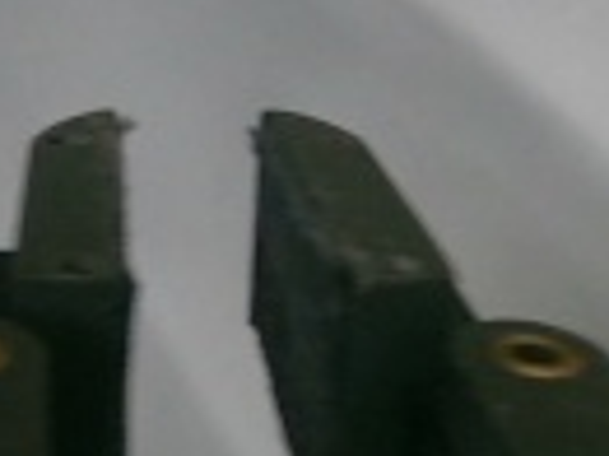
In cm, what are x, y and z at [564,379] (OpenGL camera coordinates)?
(1.7, -1.0, -7.4)

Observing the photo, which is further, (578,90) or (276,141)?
(578,90)

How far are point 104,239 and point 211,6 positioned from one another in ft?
0.383

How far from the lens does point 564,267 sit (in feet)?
0.531

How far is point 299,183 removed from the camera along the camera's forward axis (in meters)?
0.093

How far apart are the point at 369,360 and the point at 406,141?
99 millimetres

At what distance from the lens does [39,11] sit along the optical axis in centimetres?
19.2

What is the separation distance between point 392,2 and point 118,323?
126mm

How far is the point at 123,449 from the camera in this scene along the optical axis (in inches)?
3.15

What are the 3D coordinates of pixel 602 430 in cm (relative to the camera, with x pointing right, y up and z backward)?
(1.8, -1.2, -6.9)

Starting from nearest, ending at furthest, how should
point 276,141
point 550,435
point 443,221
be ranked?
point 550,435 → point 276,141 → point 443,221

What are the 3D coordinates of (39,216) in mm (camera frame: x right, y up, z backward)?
(-23, 1, -84)

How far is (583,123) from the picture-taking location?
174mm

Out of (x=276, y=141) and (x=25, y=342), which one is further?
(x=276, y=141)

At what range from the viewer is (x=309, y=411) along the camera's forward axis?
0.087 meters

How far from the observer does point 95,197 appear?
88 millimetres

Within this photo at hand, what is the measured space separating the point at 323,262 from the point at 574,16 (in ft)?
0.390

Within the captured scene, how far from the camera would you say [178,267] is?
164mm

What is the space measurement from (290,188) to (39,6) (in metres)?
0.118

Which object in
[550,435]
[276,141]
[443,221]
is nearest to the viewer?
[550,435]

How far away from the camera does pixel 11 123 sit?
179 millimetres

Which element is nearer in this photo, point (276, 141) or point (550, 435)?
point (550, 435)

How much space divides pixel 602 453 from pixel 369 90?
0.119 metres
